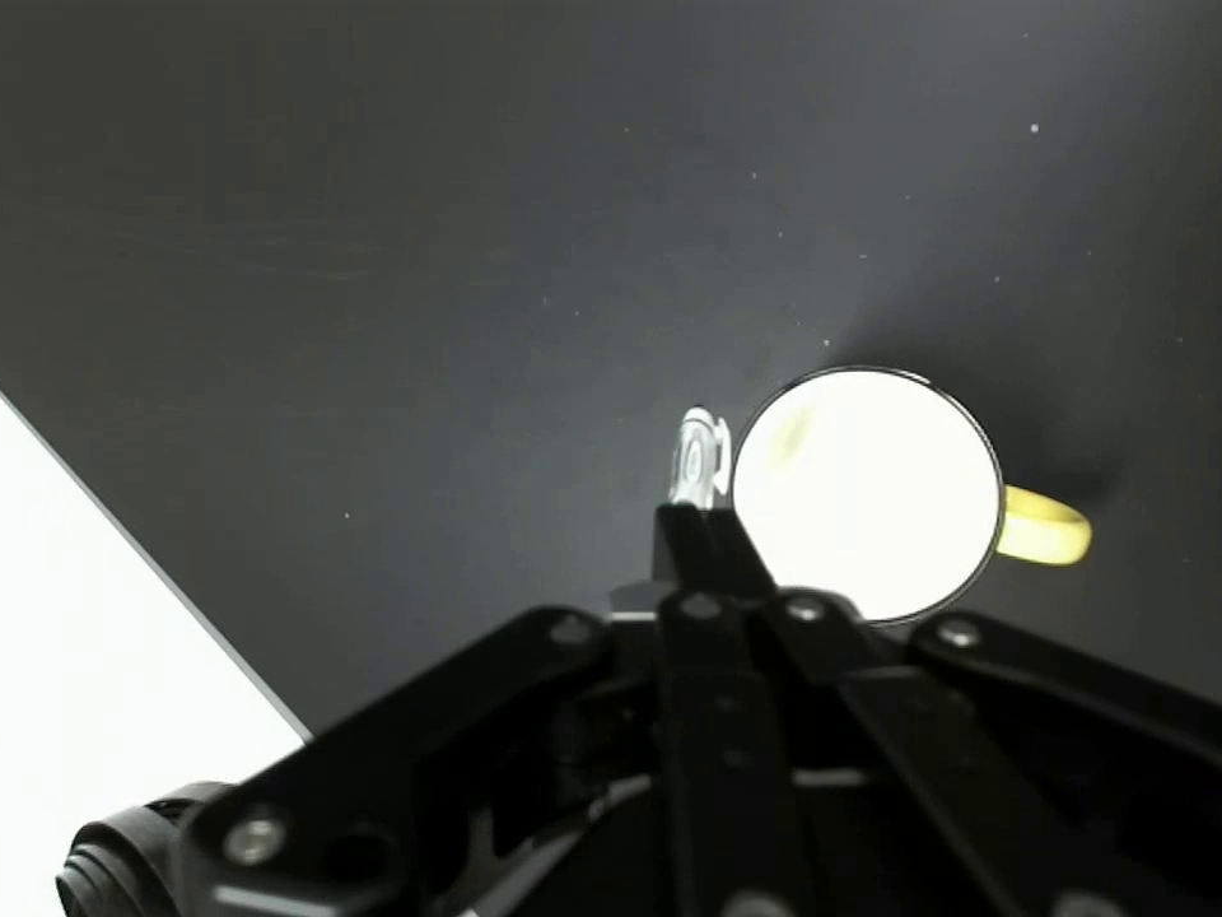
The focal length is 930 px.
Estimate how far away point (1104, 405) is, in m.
0.38
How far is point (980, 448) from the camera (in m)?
0.32
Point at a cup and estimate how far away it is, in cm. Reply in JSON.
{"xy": [878, 507], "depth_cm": 39.2}
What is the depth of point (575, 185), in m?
0.46
